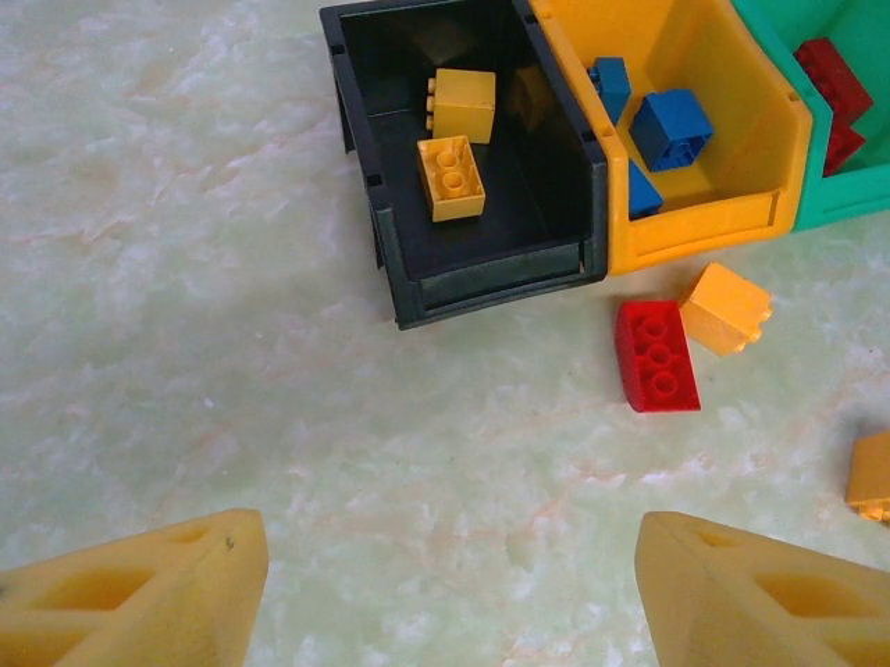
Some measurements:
Prompt: A gripper heading camera-right to come level with the yellow brick at pixel 725,309 halts here. Which error is this, overshot or stopped short?
Response: stopped short

Prompt: Suppose the left side of the image were blacked out. Would the yellow brick at pixel 725,309 be hidden?
Response: no

Prompt: Hand placement for shoving the red lego at pixel 650,336 toward the gripper: left or right side of it, from the camera's view?
Response: right

Prompt: If this photo were rotated 90 degrees counterclockwise, would the red lego at pixel 650,336 end up nearer the bottom or top?
Response: top

